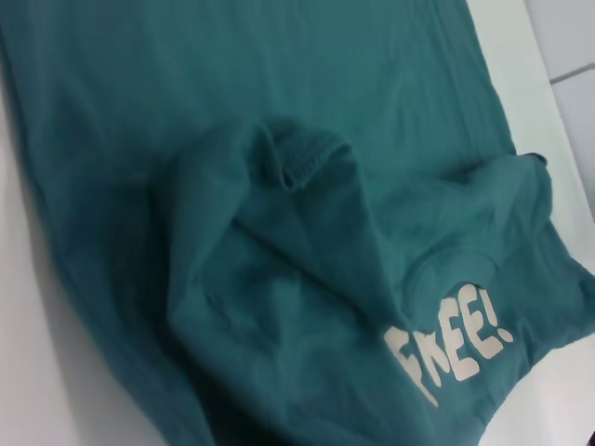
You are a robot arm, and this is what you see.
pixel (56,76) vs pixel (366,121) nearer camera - pixel (56,76)
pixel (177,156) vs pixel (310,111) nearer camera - pixel (177,156)
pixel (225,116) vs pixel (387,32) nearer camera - pixel (225,116)
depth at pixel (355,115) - 0.373 meters
